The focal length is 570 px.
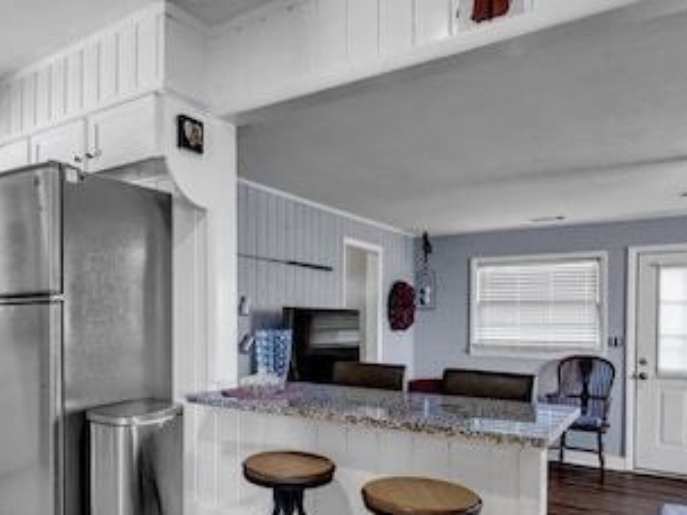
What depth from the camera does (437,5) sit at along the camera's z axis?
2304 mm

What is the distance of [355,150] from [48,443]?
2.64 m

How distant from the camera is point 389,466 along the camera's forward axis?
2.44 m

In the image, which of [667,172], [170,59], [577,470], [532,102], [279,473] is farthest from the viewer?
[577,470]

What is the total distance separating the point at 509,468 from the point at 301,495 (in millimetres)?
789

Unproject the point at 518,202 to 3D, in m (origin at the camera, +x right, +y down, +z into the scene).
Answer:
(1.44, -0.45, 5.63)

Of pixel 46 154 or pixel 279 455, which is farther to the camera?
pixel 46 154

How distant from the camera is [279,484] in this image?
209 cm

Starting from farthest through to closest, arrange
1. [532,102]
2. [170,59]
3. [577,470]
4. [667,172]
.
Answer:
[577,470] > [667,172] > [532,102] > [170,59]

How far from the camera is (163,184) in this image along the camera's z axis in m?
2.84

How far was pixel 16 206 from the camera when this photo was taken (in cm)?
234

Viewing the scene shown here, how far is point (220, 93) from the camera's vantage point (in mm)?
2805

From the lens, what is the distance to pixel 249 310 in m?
4.41

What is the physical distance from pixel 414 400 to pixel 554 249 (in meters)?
4.41

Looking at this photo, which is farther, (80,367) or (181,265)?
(181,265)

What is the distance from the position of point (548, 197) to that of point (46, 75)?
413 centimetres

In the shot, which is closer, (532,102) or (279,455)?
(279,455)

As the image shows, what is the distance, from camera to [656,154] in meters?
4.31

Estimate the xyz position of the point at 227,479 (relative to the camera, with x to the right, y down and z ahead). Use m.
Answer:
(-0.59, 1.12, 2.72)

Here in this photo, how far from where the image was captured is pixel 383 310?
22.0ft

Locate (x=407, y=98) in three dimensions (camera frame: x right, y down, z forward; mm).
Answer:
(272, -780, 3119)

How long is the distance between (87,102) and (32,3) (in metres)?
0.50

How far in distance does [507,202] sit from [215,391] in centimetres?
368
